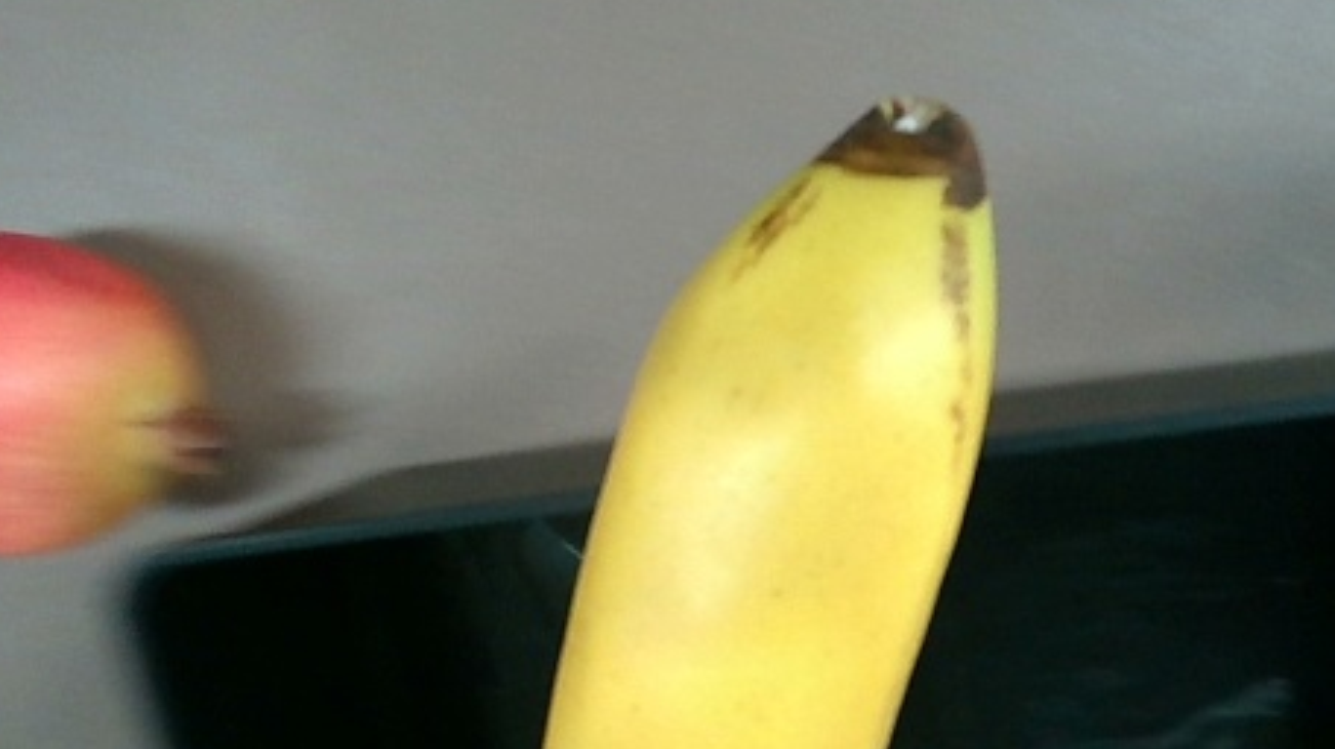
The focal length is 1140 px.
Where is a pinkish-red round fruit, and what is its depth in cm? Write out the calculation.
Location: (7, 378)
Opposite edges: (17, 235), (17, 554)
Span in pixels = 554 − 235 = 319 px
Actual span ≈ 7.2 cm
Depth = focal length × actual span ÷ span in pixels = 1140 × 7.2 ÷ 319 = 25.7 cm
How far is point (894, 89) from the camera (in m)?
0.285
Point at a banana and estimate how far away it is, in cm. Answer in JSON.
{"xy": [794, 457], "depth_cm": 10.6}
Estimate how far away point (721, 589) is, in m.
0.110
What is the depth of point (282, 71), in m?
0.284
